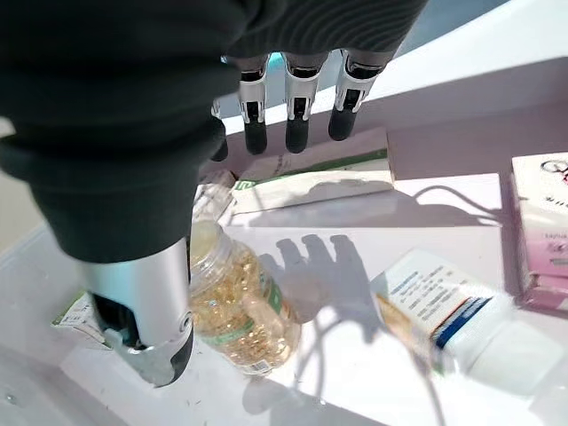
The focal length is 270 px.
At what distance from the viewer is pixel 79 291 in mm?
263

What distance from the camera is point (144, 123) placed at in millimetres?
45

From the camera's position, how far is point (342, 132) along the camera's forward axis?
144 mm

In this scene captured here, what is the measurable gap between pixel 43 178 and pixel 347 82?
0.108 m

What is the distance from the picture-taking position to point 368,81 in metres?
0.111

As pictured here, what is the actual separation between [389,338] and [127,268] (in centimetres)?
14.8

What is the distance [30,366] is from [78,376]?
45 millimetres

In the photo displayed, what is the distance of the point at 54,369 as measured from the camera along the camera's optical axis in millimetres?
243

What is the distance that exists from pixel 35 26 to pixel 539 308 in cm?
20.2

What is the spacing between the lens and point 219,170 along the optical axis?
0.360 meters

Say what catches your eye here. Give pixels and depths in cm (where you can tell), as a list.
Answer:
- green-and-white box [311,177]
- white bottle [453,324]: 11.5 cm
- pink box [541,231]

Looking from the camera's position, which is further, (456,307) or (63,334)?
(63,334)

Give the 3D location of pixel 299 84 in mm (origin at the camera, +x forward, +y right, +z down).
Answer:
(118, 8, -56)

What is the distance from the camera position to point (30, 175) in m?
0.045

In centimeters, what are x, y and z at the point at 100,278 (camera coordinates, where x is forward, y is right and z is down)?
(6.1, -4.0, 1.4)

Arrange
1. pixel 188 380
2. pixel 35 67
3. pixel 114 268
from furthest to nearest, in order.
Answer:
pixel 188 380
pixel 114 268
pixel 35 67

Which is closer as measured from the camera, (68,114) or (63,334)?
(68,114)

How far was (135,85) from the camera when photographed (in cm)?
4.1
